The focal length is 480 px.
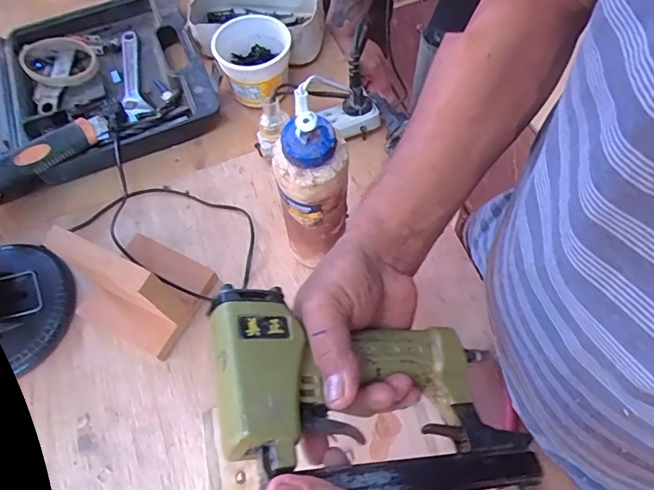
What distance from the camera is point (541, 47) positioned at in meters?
0.311

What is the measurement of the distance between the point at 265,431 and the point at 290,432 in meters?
0.014

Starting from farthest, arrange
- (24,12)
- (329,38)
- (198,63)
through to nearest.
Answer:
(24,12) > (329,38) > (198,63)

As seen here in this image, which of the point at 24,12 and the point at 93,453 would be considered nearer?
the point at 93,453

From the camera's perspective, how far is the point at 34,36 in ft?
2.184

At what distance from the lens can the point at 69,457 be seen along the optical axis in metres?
0.450

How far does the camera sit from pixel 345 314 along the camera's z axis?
28.8cm

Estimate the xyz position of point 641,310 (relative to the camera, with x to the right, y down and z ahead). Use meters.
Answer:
(0.134, 0.028, 0.204)

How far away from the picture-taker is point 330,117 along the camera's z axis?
0.579 m

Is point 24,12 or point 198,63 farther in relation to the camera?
point 24,12

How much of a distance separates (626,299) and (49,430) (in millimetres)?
498

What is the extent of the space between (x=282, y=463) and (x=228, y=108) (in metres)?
0.501

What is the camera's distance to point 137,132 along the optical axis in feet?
1.960

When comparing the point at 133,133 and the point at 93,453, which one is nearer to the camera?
the point at 93,453

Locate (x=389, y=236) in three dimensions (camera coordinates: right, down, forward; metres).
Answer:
(0.043, -0.006, 0.327)

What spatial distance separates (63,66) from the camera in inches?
26.14

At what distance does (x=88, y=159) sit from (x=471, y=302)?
1.549 feet

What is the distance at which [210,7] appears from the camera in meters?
0.701

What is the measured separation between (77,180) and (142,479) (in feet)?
1.176

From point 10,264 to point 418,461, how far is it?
1.544 feet

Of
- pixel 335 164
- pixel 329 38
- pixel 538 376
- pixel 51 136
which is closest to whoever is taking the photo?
pixel 538 376

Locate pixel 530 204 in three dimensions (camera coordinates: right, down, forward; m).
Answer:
(0.114, -0.023, 0.268)

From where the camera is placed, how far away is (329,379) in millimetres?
271
